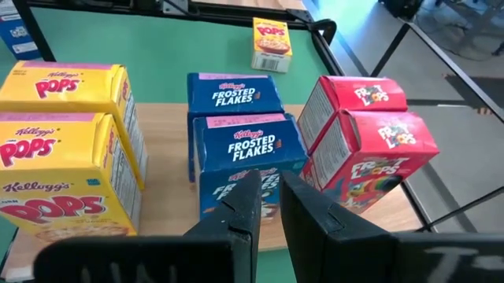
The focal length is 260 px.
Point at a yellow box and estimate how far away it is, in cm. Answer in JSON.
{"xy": [272, 58], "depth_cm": 46.8}
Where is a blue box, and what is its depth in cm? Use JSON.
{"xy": [246, 142], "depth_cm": 16.1}
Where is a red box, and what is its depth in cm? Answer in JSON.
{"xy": [340, 93], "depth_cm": 20.9}
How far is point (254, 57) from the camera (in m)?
0.466
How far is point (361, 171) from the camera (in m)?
0.202
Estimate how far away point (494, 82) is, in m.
2.220
